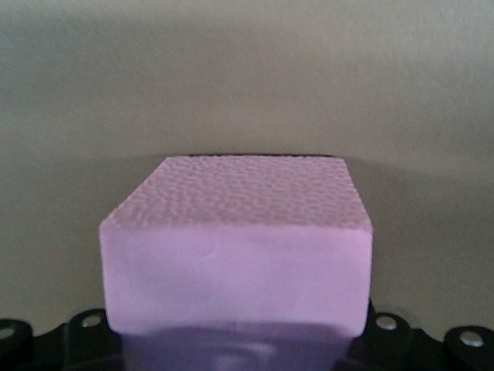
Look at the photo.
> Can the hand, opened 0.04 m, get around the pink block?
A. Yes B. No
B.
